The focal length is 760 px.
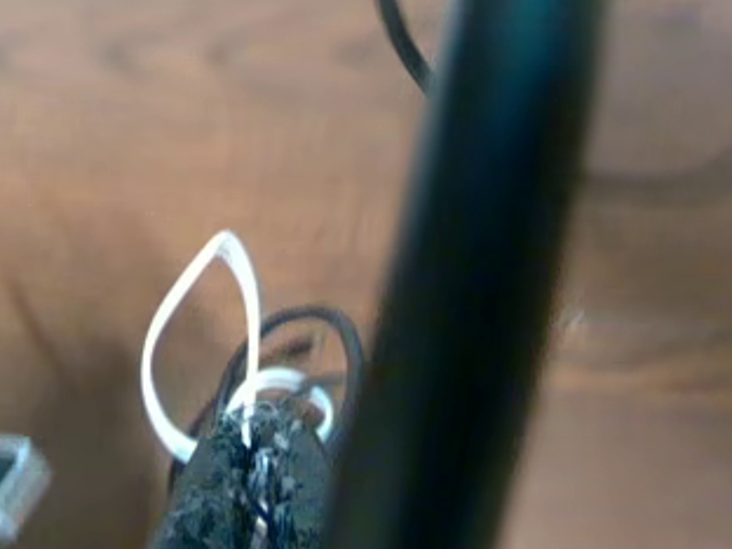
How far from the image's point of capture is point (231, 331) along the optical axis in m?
0.50

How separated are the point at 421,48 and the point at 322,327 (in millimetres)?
231

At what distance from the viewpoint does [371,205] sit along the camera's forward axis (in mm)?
529

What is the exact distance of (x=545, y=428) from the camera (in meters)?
0.46

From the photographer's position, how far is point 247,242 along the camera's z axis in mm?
524

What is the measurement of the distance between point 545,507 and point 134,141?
1.235ft

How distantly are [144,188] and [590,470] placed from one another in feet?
1.14

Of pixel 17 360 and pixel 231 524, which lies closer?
pixel 231 524

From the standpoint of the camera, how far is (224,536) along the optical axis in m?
0.07

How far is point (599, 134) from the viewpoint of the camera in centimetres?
53.8

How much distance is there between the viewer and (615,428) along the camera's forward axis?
1.513ft

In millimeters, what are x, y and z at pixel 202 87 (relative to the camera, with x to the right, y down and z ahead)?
(-128, -147, 581)

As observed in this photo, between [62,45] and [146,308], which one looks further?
[62,45]

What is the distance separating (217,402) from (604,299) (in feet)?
0.81

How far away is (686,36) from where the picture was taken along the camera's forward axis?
56.3 cm

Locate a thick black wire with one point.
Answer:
[496, 153]

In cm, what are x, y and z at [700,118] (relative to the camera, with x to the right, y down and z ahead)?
(21.8, -10.4, 53.6)

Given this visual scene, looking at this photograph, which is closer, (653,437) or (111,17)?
(653,437)
